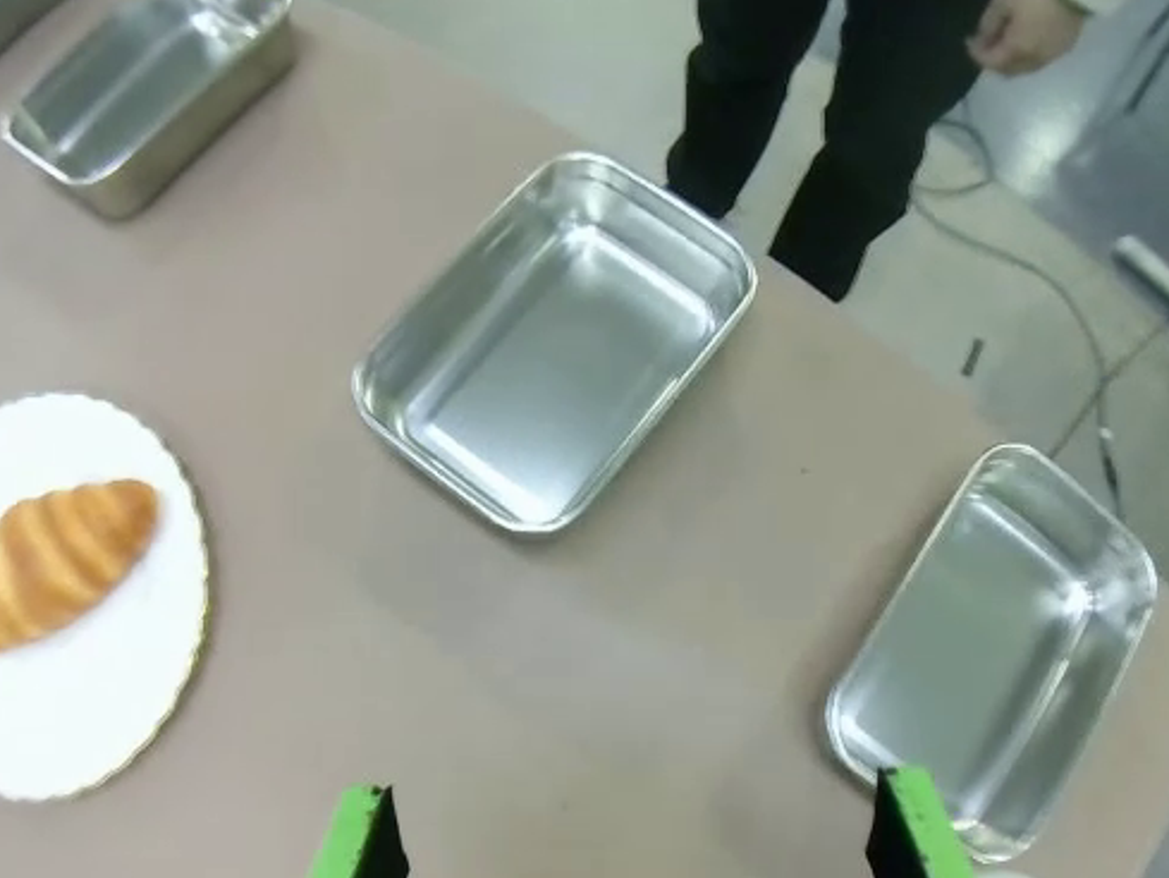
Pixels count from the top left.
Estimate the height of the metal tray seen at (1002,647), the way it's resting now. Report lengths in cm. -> It stands 4.2cm high.
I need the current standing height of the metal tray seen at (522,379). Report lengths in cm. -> It stands 4.4cm high.
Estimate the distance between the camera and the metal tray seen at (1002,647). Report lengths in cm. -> 42.2cm.
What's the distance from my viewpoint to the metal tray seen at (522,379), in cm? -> The metal tray seen at (522,379) sits about 43.3cm away.
